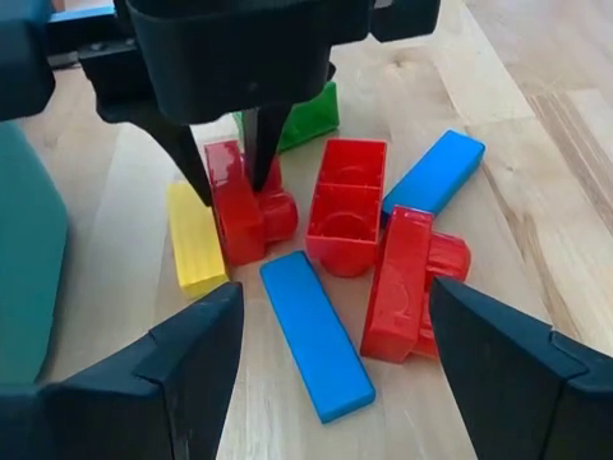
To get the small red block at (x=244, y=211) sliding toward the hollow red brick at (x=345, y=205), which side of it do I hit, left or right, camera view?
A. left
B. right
A
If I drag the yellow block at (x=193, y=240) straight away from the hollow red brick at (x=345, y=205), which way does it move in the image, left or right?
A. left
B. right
A
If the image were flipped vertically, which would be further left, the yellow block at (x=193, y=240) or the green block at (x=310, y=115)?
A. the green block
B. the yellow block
B
